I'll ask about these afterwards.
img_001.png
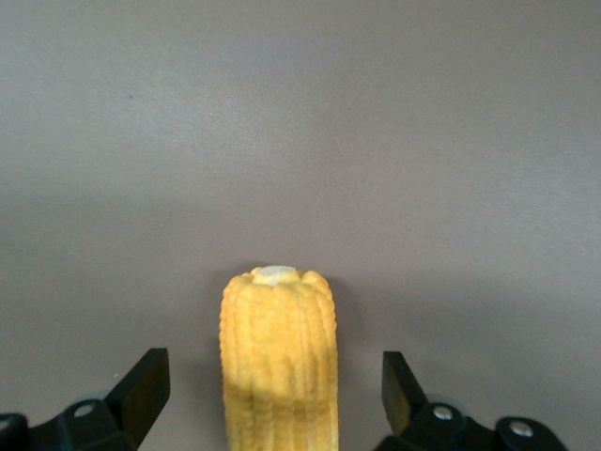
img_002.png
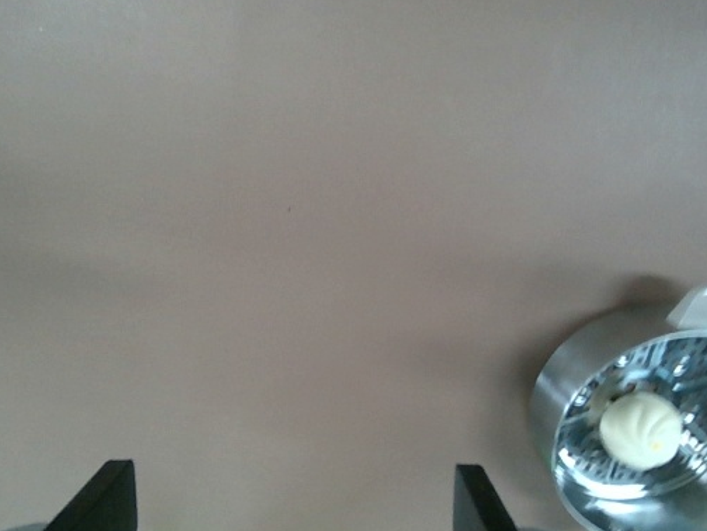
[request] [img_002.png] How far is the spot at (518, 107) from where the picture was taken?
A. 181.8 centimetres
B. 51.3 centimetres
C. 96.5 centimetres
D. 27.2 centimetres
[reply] B
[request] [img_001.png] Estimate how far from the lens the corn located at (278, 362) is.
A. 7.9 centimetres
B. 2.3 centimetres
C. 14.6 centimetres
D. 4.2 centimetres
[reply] C
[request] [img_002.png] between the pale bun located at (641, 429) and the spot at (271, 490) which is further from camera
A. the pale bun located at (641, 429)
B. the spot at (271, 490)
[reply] B
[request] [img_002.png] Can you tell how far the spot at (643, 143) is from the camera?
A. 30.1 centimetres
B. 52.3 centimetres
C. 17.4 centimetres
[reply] B
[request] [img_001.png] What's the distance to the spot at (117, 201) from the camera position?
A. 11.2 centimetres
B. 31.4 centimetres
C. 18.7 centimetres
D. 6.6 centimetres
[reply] C
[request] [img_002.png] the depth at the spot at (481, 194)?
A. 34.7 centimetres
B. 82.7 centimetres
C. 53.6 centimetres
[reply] C
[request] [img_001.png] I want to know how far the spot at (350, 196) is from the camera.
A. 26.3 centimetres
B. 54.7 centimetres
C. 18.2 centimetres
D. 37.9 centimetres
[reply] C
